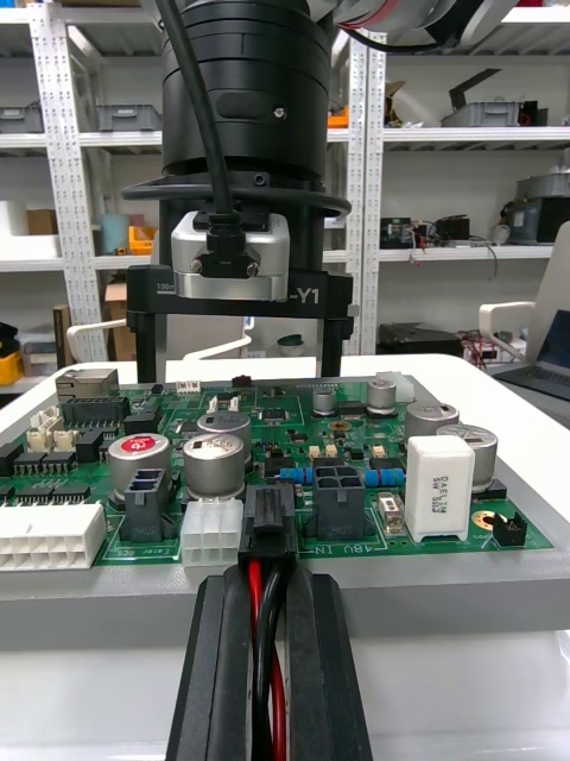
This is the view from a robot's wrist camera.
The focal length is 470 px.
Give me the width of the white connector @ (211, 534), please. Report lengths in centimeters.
1.4 cm.

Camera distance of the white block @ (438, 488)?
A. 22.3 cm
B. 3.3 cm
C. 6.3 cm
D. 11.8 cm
D.

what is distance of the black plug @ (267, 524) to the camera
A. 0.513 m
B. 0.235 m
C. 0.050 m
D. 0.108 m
D.

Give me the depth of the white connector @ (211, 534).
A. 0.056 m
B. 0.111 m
B.

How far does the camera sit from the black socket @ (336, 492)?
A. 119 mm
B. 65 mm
A.

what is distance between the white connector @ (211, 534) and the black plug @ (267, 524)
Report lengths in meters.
0.014 m.

